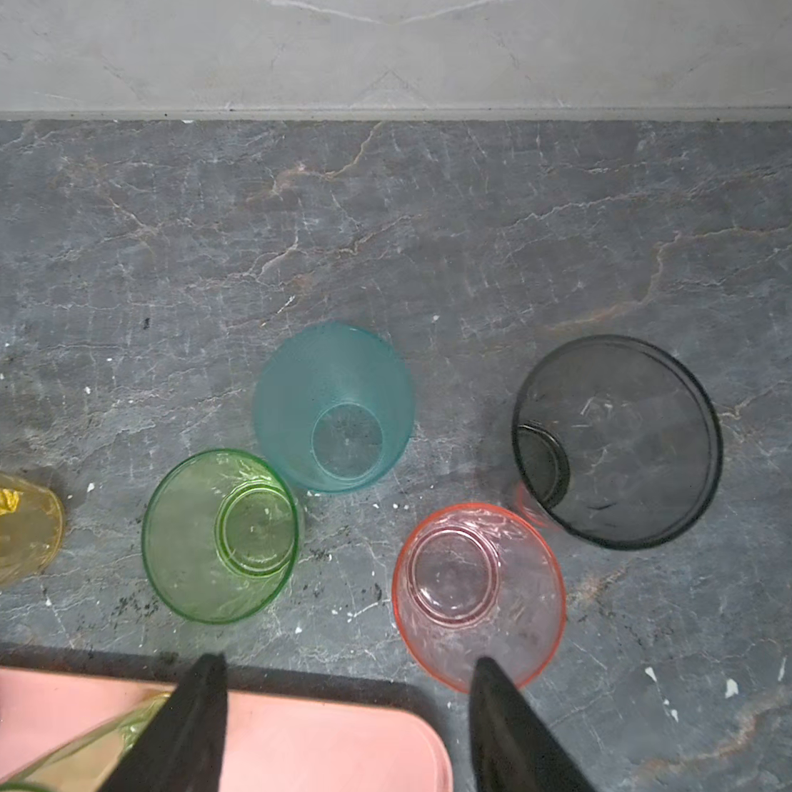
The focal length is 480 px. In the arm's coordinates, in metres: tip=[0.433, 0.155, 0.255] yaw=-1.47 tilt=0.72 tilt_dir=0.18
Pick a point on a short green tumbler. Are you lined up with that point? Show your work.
Short green tumbler: pixel (221, 520)
Spot straight below the gripper: (366, 576)
Gap right in the image: about -0.101 m
Gap up in the image: about 0.035 m
Image right, in the arm's axes = (cos(yaw), sin(yaw)) = (cos(-1.47), sin(-1.47)) = (0.101, -0.995)
Image up, in the arm's axes = (-sin(yaw), cos(yaw)) = (0.995, 0.101)
Move = gap right * image right + gap up * image up = -0.101 * (0.101, -0.995) + 0.035 * (0.995, 0.101) = (0.025, 0.104) m
Target = tip + move = (0.433, 0.155) + (0.025, 0.104) = (0.458, 0.259) m
Length of the move = sqrt(0.025^2 + 0.104^2) = 0.107 m
Lined up (within 0.02 m)? 0.107 >= 0.02, so no
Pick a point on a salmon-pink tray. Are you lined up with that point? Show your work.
Salmon-pink tray: pixel (326, 767)
Spot straight below the gripper: (366, 576)
Gap right in the image: about -0.027 m
Gap up in the image: about -0.107 m
Image right, in the arm's axes = (cos(yaw), sin(yaw)) = (cos(-1.47), sin(-1.47)) = (0.101, -0.995)
Image up, in the arm's axes = (-sin(yaw), cos(yaw)) = (0.995, 0.101)
Move = gap right * image right + gap up * image up = -0.027 * (0.101, -0.995) + (-0.107) * (0.995, 0.101) = (-0.109, 0.016) m
Target = tip + move = (0.433, 0.155) + (-0.109, 0.016) = (0.324, 0.171) m
Length of the move = sqrt((-0.109)^2 + 0.016^2) = 0.110 m
Lined up (within 0.02 m)? 0.110 >= 0.02, so no
